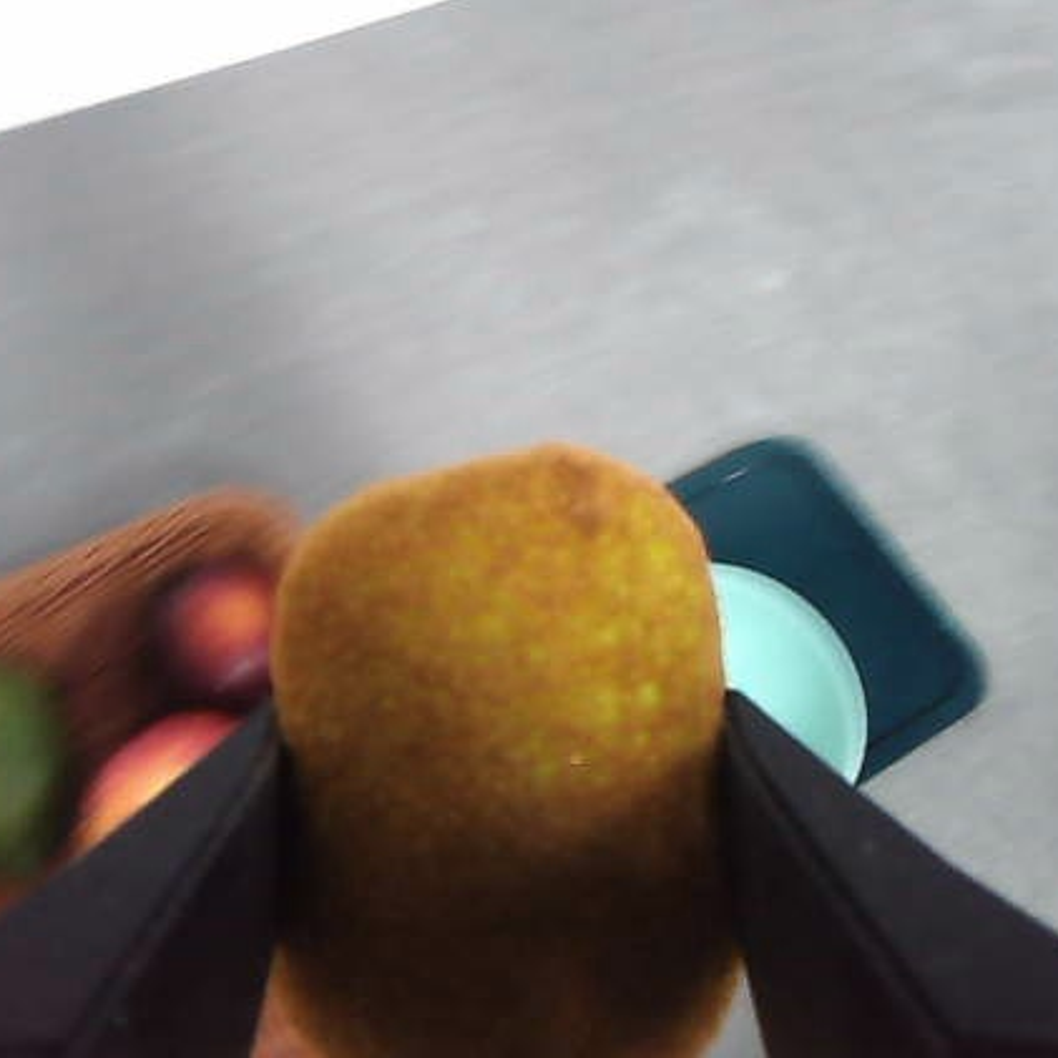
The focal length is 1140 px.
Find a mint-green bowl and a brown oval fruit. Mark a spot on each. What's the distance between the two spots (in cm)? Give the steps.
Mint-green bowl: pixel (787, 662), depth: about 49.5 cm
Brown oval fruit: pixel (498, 674), depth: about 10.1 cm
Offset across the image: about 14.0 cm
Depth offset = 49.5 - 10.1 = 39.4 cm
Distance = sqrt(offset across the image^2 + depth offset^2) = sqrt(14.0^2 + 39.4^2) = 41.8 cm
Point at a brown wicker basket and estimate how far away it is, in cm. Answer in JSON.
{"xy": [64, 616], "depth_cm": 46.6}
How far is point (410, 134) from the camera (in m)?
0.684
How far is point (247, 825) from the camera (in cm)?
9.8
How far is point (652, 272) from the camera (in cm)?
65.0
